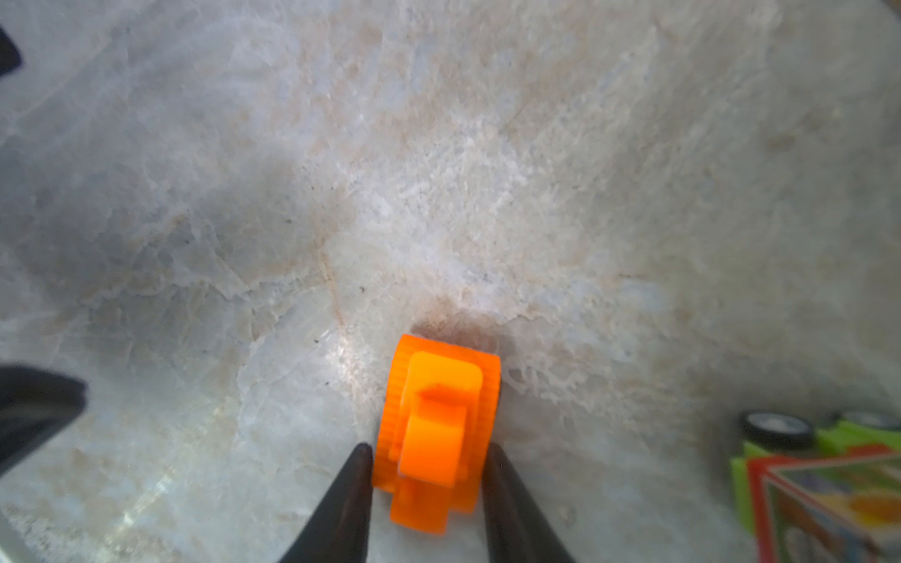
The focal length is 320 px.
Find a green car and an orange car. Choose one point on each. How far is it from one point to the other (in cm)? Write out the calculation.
Green car: at (780, 431), depth ≈ 7.9 cm
Orange car: at (441, 429), depth ≈ 6.6 cm
Difference in the image plane ≈ 8.6 cm
Depth difference = 7.9 - 6.6 = 1.3 cm
Total distance = √(difference in the image plane² + depth difference²) = √(8.6² + 1.3²) = 8.7 cm
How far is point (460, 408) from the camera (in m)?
0.07
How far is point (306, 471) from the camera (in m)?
0.10
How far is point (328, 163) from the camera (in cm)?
10.1
